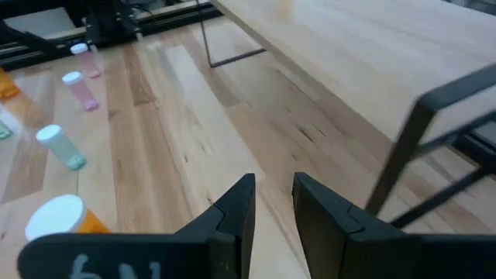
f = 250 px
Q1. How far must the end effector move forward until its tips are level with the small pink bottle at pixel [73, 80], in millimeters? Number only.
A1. 298

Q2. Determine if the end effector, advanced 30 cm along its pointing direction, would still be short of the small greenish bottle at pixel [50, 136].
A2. No.

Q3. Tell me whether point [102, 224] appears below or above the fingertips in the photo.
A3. Below.

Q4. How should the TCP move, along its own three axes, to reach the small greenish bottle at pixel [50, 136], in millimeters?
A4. 250 to the left, 43 down, 182 forward

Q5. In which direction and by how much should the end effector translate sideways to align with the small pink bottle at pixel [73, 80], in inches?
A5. 11.4 to the left

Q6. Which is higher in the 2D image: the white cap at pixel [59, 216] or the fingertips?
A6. The fingertips.

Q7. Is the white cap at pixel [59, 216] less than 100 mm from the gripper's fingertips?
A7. No.

